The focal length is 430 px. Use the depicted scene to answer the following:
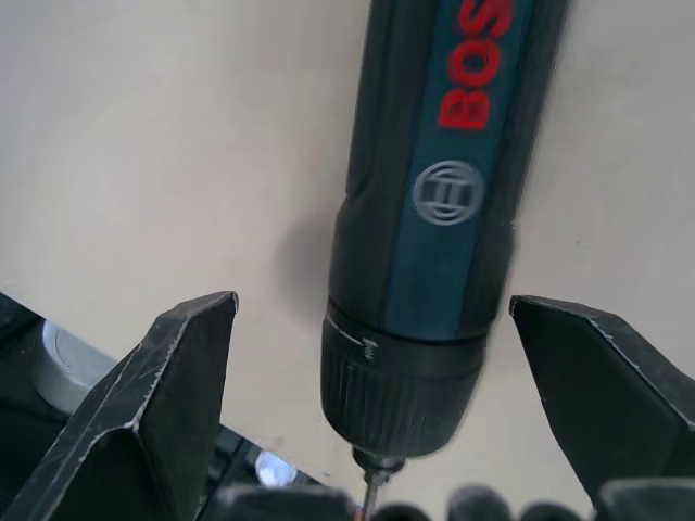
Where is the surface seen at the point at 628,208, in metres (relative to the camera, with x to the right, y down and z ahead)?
(0.069, -0.011, 0.104)

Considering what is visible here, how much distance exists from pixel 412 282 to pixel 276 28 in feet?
0.23

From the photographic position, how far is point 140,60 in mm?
111

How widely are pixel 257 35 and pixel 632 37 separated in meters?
0.09

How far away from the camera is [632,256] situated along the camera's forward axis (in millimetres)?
108

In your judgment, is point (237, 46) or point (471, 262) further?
point (237, 46)

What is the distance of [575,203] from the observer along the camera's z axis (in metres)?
0.10

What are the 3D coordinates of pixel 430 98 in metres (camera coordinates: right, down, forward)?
(0.014, -0.026, 0.071)

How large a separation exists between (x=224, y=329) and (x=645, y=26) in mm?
114

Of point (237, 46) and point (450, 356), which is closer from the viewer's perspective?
point (450, 356)

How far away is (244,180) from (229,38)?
0.04 meters

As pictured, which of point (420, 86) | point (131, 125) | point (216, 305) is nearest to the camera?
point (420, 86)

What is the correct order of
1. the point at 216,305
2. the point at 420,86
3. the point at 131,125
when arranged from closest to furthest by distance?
the point at 420,86, the point at 216,305, the point at 131,125

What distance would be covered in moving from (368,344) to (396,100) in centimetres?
4.7

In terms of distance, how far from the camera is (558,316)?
3.40 inches

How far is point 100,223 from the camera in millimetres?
129

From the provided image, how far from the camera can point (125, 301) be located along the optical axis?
13.7 centimetres

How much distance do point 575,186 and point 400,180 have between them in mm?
54

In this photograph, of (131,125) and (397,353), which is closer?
(397,353)

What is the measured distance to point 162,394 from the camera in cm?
6.3

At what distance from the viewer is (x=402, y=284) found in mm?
81

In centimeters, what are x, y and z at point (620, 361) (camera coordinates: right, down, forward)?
(4.4, 1.7, 6.8)

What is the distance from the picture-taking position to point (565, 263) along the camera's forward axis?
0.11m
